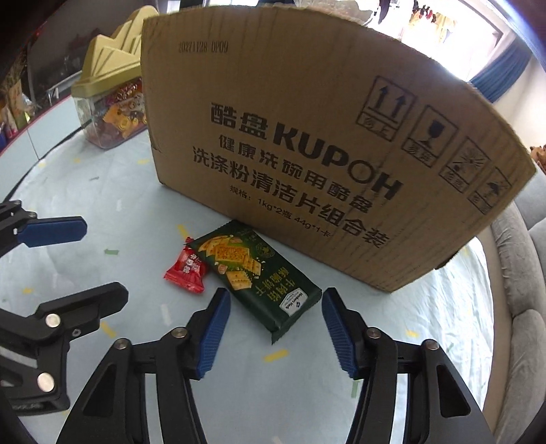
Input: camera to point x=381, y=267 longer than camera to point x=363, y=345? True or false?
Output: True
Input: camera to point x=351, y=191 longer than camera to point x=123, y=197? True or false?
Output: False
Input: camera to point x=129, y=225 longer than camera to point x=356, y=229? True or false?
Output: True
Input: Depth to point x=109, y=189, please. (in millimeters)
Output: About 158 millimetres
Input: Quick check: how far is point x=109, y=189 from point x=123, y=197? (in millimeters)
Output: About 27 millimetres
